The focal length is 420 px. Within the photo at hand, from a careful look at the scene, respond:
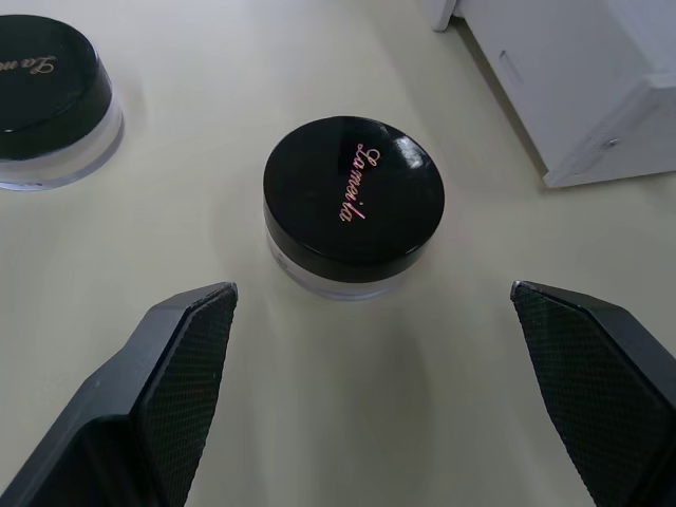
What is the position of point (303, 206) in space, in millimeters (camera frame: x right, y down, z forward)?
(-9, -12, 116)

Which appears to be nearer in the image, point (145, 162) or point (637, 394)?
point (637, 394)

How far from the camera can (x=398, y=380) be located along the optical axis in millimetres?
125

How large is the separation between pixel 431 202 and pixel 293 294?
0.170 ft

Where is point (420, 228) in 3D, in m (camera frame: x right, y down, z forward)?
(0.023, -0.006, 0.115)

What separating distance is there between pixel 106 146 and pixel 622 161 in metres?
0.187

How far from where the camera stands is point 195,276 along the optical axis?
0.135 metres

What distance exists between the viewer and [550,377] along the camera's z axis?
0.085 m

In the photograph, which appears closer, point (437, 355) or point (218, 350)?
point (218, 350)

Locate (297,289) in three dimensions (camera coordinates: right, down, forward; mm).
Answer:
(-13, 12, 136)

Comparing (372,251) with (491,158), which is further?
(491,158)

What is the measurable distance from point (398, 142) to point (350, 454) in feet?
0.298

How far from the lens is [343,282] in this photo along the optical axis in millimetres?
121

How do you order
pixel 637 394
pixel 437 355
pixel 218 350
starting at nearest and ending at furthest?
1. pixel 637 394
2. pixel 218 350
3. pixel 437 355

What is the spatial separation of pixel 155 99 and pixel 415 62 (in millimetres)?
117

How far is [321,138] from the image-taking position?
12.5 cm

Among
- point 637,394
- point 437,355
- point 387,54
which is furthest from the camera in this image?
point 387,54

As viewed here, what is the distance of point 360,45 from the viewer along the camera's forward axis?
0.200 metres

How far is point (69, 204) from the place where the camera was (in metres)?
0.147

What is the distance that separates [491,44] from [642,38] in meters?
0.067

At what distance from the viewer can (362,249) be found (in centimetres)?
11.1

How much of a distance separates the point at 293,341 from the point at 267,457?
3.3 centimetres

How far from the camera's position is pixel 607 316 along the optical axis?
0.242 feet
